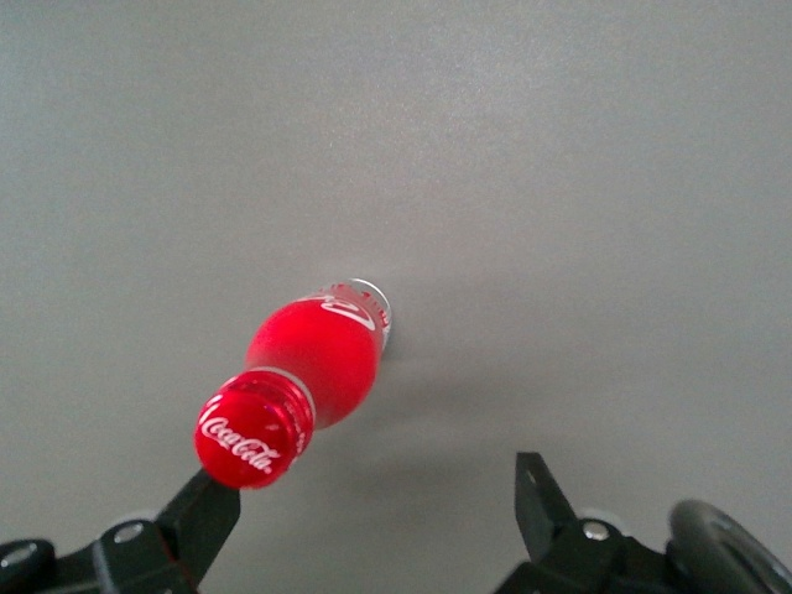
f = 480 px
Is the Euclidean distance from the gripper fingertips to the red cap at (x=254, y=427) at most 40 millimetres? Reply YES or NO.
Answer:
NO
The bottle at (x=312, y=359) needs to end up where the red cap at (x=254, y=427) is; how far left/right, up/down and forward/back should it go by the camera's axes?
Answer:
7 millimetres to the left, 11 millimetres down, 37 millimetres back
